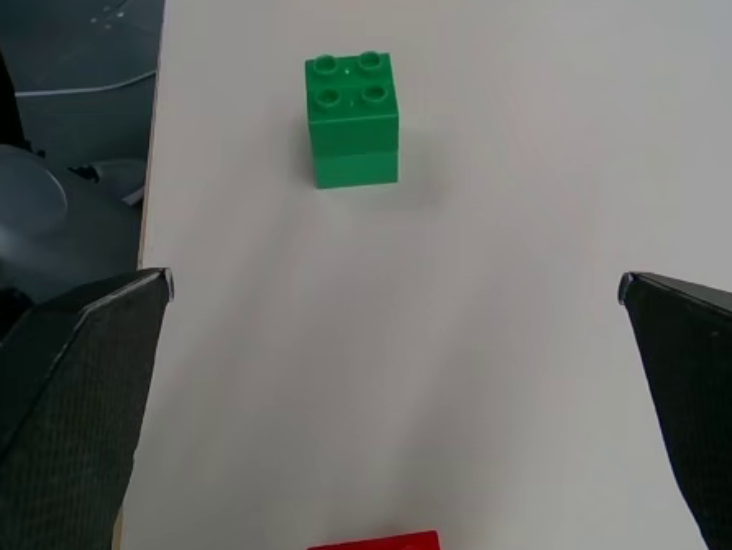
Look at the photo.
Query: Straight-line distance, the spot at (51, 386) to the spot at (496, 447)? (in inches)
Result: 5.7 inches
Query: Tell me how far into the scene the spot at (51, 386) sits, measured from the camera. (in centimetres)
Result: 6.3 centimetres from the camera.
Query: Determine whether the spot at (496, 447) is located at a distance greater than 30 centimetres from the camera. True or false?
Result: false
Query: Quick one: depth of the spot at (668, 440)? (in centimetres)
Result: I'd estimate 9.1 centimetres.
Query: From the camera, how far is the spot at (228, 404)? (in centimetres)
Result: Its depth is about 19.2 centimetres.
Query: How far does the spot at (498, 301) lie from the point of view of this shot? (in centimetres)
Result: Estimated at 21.1 centimetres.
